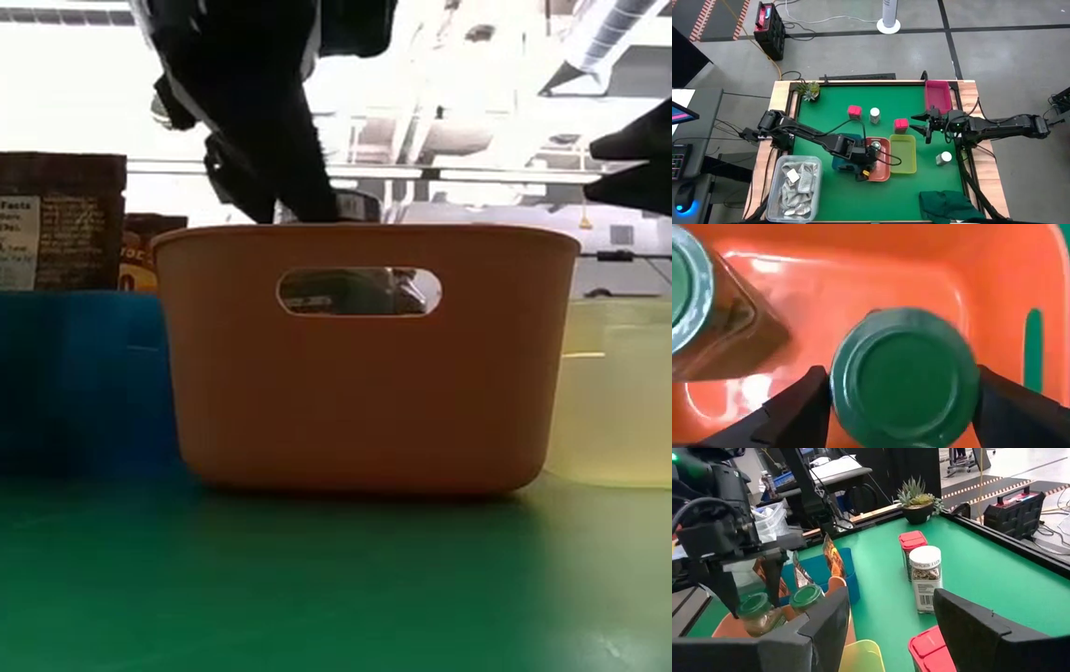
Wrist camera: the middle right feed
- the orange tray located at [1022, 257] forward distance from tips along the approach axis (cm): 6.5
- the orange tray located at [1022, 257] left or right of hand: right
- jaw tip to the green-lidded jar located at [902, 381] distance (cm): 2.3
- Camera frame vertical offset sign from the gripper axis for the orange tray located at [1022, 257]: up
